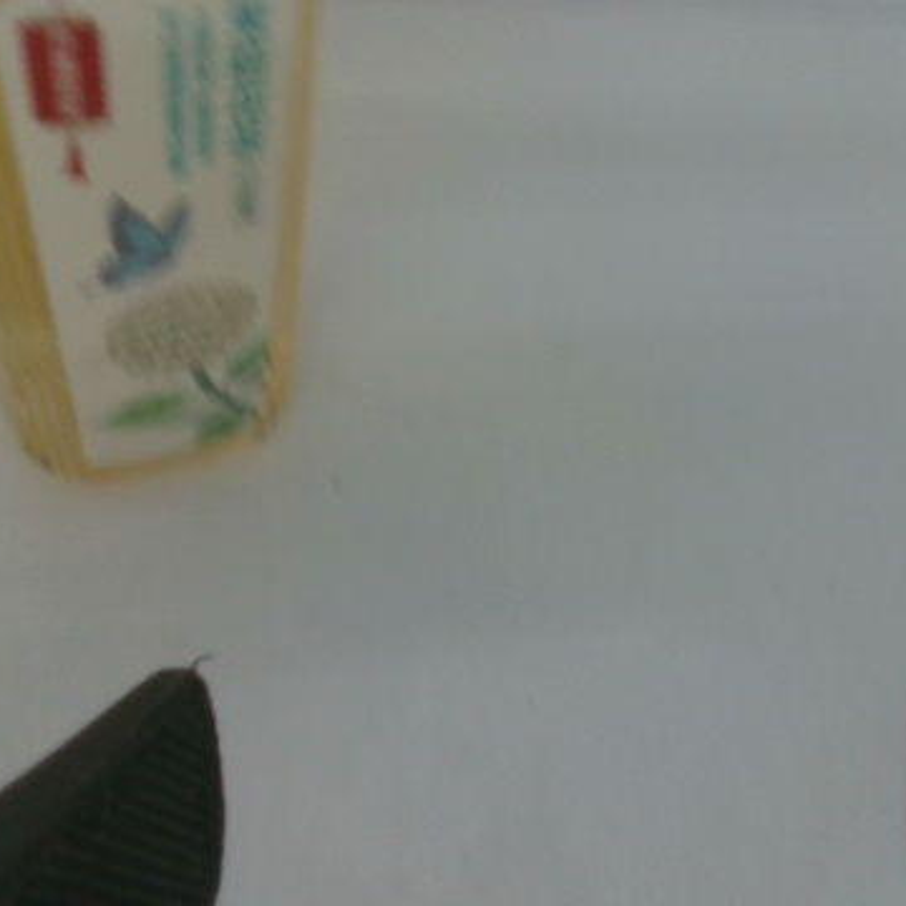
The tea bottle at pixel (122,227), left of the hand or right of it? left
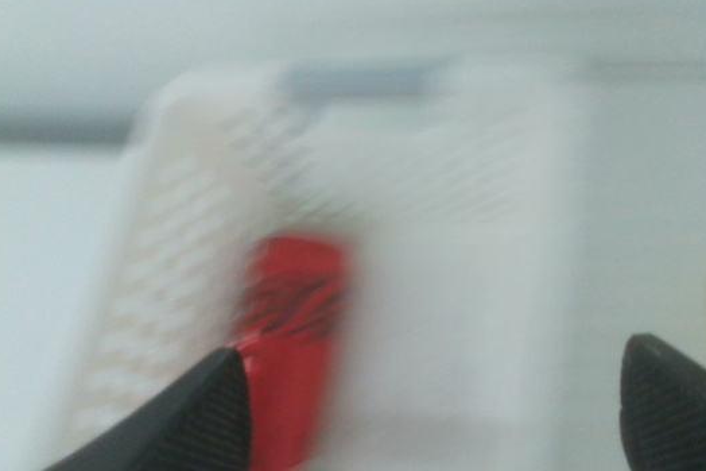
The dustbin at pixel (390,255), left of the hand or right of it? left
